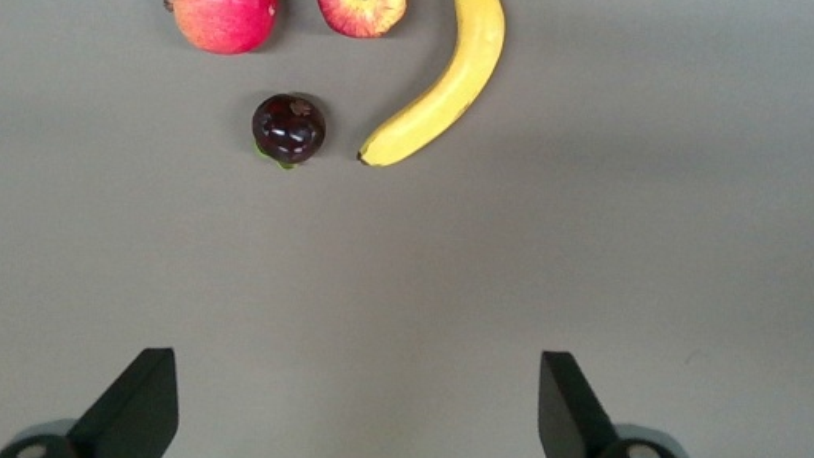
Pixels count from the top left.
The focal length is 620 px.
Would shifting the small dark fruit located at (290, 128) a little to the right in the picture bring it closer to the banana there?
Yes.
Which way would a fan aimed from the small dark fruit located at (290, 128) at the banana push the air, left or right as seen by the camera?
Right.
